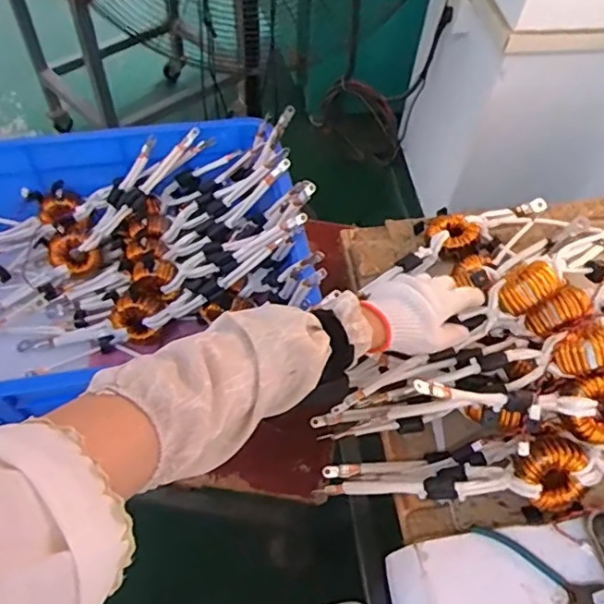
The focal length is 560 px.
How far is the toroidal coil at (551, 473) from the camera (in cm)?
61.2
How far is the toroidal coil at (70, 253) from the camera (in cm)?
87.0
